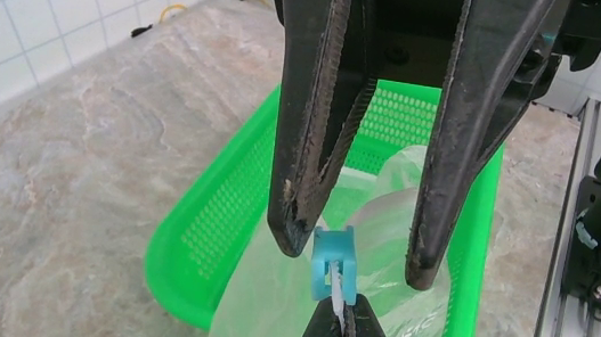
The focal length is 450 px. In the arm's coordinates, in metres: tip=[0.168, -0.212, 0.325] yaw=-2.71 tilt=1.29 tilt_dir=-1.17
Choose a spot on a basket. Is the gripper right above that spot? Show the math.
Basket: pixel (195, 249)
Where the gripper would land: below the image
Offset right in the image ≈ -0.108 m
Offset up in the image ≈ 0.196 m
Image right, in the arm's axes = (cos(yaw), sin(yaw)) = (cos(-2.71), sin(-2.71)) = (-0.908, -0.418)
Image up, in the arm's axes = (-sin(yaw), cos(yaw)) = (0.418, -0.908)
Move = offset right × image right + offset up × image up = -0.108 × (-0.908, -0.418) + 0.196 × (0.418, -0.908) = (0.180, -0.133) m
New position = tip + move = (0.168, -0.212) + (0.180, -0.133) = (0.348, -0.345) m
Length of the move = √(0.180² + (-0.133)²) = 0.224 m
Lined up (within 0.02 m)? 0.224 ≥ 0.02, so no
